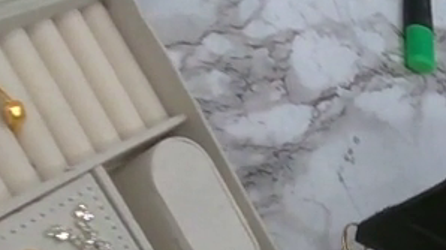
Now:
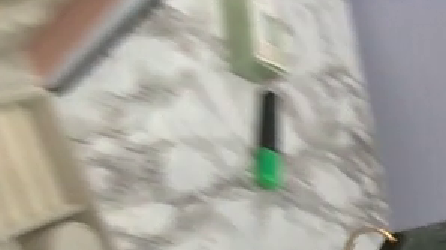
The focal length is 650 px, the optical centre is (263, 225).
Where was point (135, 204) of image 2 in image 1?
[260, 109]
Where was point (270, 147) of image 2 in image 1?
[420, 22]
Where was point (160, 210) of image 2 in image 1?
[291, 112]
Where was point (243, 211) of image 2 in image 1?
[391, 103]
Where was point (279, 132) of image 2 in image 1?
[429, 3]
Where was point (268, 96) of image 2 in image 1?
out of view
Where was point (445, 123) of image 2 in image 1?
out of view
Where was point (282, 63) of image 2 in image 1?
out of view
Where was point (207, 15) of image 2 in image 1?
out of view
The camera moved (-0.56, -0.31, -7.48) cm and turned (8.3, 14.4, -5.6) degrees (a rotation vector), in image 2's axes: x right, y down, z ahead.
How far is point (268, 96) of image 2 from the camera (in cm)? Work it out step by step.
Same point in image 1: out of view, so can't triangulate
Estimated depth ≈ 65.6 cm
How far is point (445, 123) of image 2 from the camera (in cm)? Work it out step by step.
Same point in image 1: out of view, so can't triangulate
Estimated depth ≈ 85.0 cm
